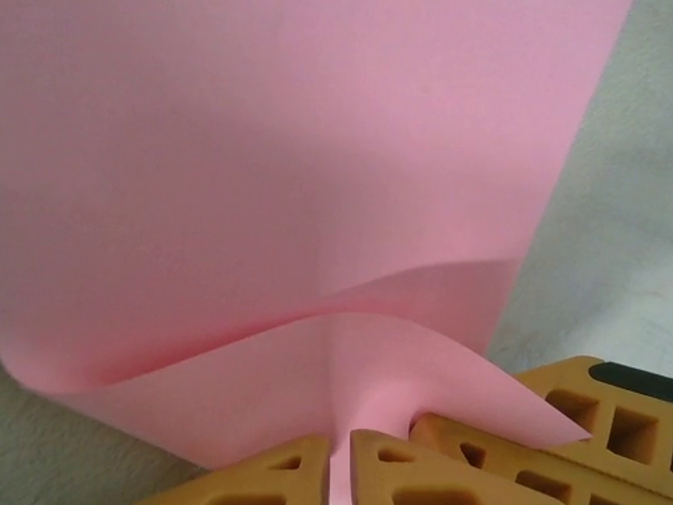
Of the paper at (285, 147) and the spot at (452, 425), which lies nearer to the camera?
The paper at (285, 147)

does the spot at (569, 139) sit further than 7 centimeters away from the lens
Yes

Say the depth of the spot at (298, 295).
8.2 centimeters

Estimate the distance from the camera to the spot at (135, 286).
6.3 centimeters

